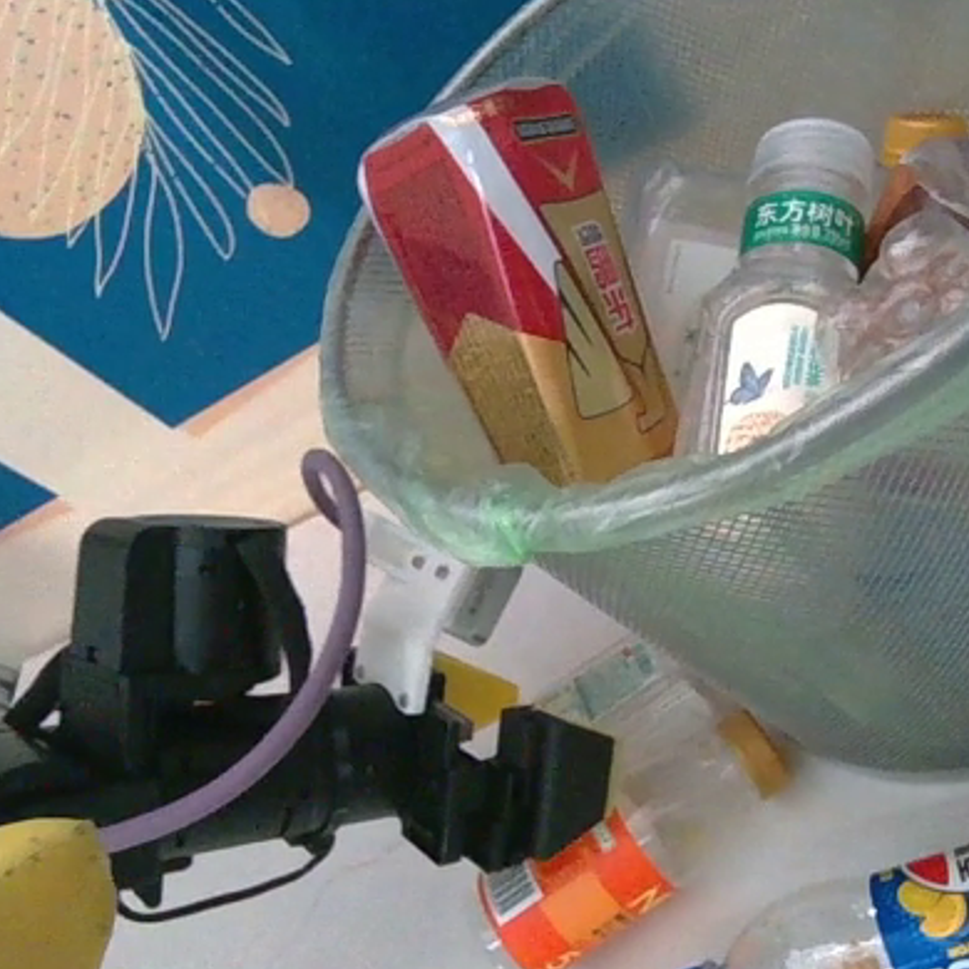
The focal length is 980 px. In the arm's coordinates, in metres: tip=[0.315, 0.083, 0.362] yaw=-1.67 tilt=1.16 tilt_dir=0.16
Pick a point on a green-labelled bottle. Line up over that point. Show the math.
Green-labelled bottle: pixel (781, 326)
Going straight down, the gripper lands: below the picture
Offset right in the picture ≈ -0.005 m
Offset up in the picture ≈ 0.187 m
Picture right, in the arm's axes = (cos(yaw), sin(yaw)) = (cos(-1.67), sin(-1.67)) = (-0.099, -0.995)
Picture up, in the arm's axes = (-sin(yaw), cos(yaw)) = (0.995, -0.099)
Move = offset right · picture right + offset up · picture up = -0.005 · (-0.099, -0.995) + 0.187 · (0.995, -0.099) = (0.187, -0.014) m
New position = tip + move = (0.315, 0.083) + (0.187, -0.014) = (0.502, 0.069) m
Length of the move = √(0.187² + (-0.014)²) = 0.188 m
Already lined up (within 0.02 m)? 0.188 ≥ 0.02, so no
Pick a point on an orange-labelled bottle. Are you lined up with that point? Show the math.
Orange-labelled bottle: pixel (577, 893)
Going straight down, the gripper lands: below the picture
Offset right in the picture ≈ -0.180 m
Offset up in the picture ≈ 0.089 m
Picture right, in the arm's axes = (cos(yaw), sin(yaw)) = (cos(-1.67), sin(-1.67)) = (-0.099, -0.995)
Picture up, in the arm's axes = (-sin(yaw), cos(yaw)) = (0.995, -0.099)
Move = offset right · picture right + offset up · picture up = -0.180 · (-0.099, -0.995) + 0.089 · (0.995, -0.099) = (0.106, 0.170) m
New position = tip + move = (0.315, 0.083) + (0.106, 0.170) = (0.421, 0.253) m
Length of the move = √(0.106² + 0.170²) = 0.200 m
Lined up (within 0.02 m)? 0.200 ≥ 0.02, so no
